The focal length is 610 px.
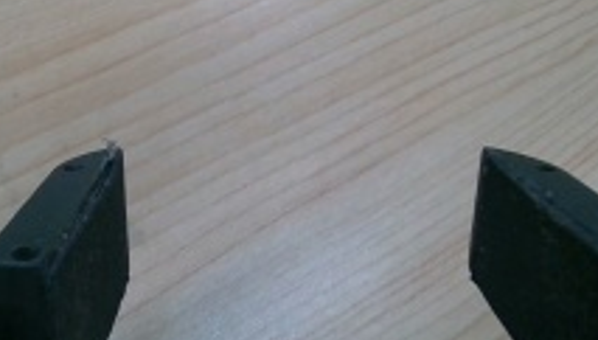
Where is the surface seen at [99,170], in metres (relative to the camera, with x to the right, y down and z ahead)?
(-0.031, 0.000, 0.091)

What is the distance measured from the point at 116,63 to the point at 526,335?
0.408 feet

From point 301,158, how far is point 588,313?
0.09 m

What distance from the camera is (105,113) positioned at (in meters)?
0.16

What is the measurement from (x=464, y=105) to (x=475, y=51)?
0.02 meters

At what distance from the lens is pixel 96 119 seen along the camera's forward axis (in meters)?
0.15

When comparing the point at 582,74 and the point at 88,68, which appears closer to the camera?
the point at 88,68

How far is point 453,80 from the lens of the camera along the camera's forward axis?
177 mm

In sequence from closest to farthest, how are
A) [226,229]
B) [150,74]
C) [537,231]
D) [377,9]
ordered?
1. [537,231]
2. [226,229]
3. [150,74]
4. [377,9]

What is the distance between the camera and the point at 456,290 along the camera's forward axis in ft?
0.47

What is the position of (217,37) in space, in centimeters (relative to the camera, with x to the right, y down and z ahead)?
(-2.4, -3.8, 17.5)

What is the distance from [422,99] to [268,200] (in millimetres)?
54

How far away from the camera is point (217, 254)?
0.14m

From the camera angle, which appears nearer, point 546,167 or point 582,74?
point 546,167

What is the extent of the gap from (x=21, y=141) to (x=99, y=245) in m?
0.08

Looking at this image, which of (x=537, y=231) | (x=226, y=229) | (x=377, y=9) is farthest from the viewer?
(x=377, y=9)

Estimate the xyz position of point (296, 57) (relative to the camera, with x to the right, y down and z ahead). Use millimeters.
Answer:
(-1, -32, 174)

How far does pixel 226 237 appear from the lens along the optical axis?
143 mm

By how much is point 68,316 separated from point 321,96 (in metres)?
0.11

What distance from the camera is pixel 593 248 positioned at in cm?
7.5

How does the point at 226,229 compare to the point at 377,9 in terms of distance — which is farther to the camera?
the point at 377,9

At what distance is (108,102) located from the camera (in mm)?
158

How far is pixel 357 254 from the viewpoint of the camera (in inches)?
5.70
